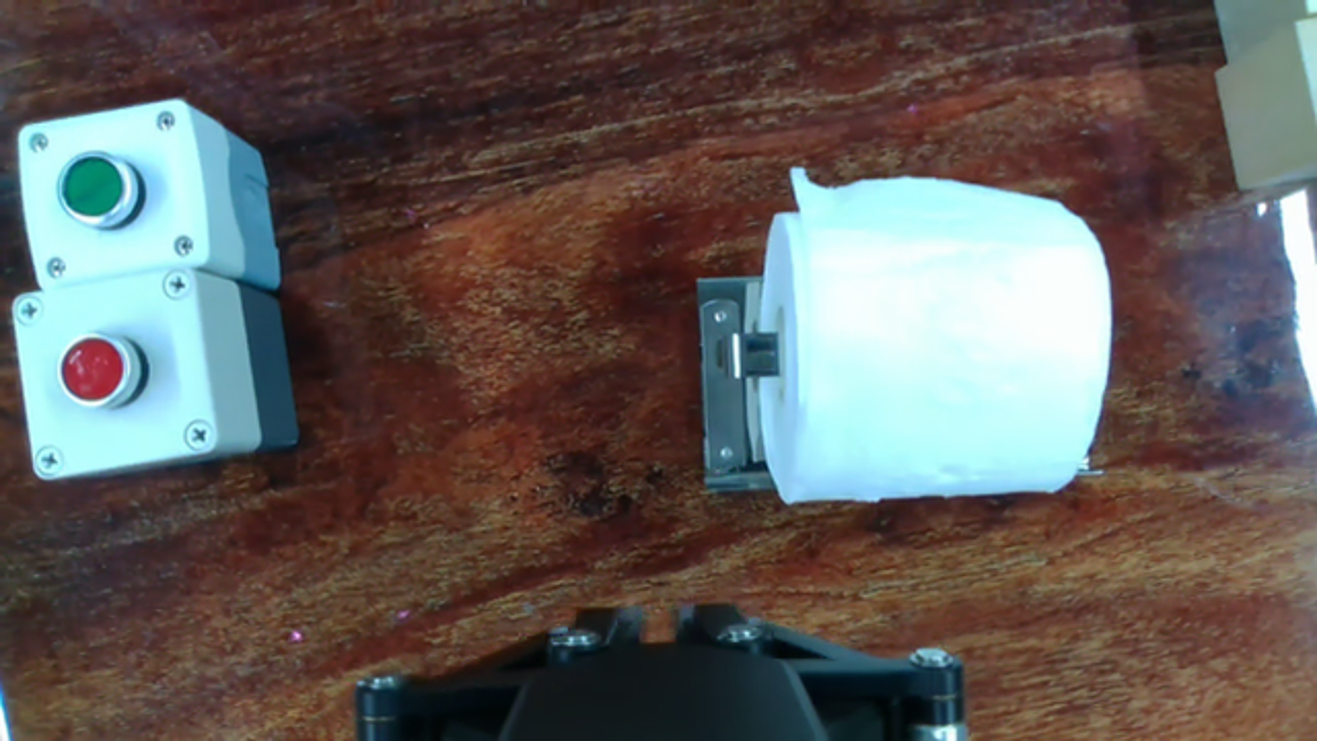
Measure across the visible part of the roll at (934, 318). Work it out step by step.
Real span ≈ 12.7 cm
Edge pixels: (934, 180), (934, 495)
Apparent span = 495 − 180 = 315 px
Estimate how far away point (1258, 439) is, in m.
0.447
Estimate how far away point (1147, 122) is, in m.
0.454
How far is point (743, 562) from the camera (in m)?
0.447
